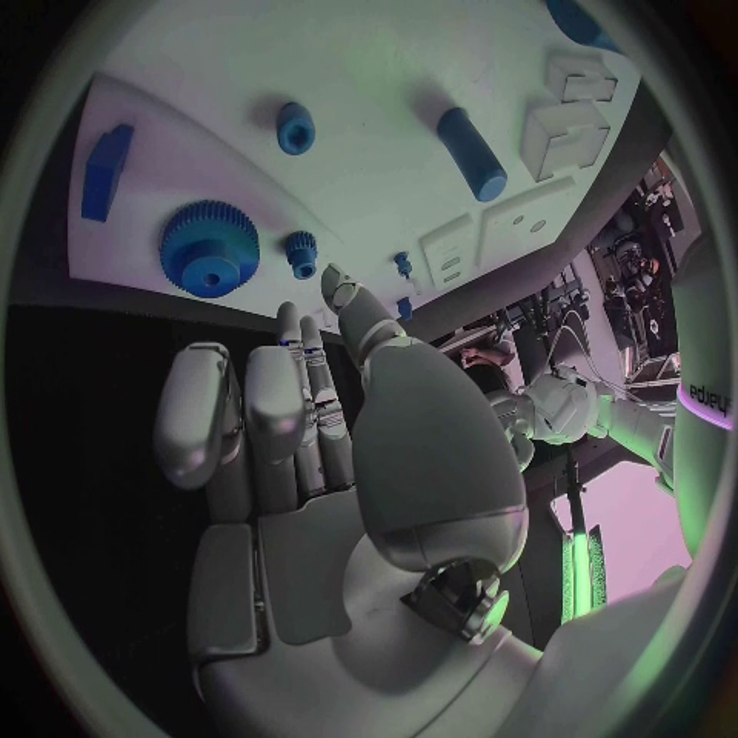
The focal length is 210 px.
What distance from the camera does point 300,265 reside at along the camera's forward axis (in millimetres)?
123

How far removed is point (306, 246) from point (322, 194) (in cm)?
3.0

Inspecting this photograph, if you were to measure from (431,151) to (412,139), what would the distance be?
1.5 centimetres

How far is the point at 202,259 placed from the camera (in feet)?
0.27

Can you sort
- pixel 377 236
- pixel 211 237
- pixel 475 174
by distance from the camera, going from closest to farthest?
pixel 475 174 < pixel 211 237 < pixel 377 236

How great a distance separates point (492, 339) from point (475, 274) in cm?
146.9

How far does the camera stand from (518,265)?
0.29 metres

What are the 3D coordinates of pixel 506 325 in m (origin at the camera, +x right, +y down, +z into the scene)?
(0.960, -0.231, 1.181)

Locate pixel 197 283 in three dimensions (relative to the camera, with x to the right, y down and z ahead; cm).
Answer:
(-9.5, -3.9, 9.3)

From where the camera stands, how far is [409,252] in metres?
0.19

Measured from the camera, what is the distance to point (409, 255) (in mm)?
195

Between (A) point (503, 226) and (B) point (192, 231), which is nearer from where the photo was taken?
(B) point (192, 231)

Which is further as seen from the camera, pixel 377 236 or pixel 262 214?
pixel 377 236

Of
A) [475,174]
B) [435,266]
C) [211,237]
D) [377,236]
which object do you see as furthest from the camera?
[435,266]

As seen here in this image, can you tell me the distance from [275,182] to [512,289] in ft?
1.79

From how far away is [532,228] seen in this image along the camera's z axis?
0.17 meters

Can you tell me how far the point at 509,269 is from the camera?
0.30m

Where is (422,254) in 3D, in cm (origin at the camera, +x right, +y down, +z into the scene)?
(6.1, -9.4, 19.7)

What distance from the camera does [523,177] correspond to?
11.6cm

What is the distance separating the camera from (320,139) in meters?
0.07

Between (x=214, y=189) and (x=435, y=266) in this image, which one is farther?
(x=435, y=266)

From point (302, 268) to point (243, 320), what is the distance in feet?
0.37

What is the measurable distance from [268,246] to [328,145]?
0.07m
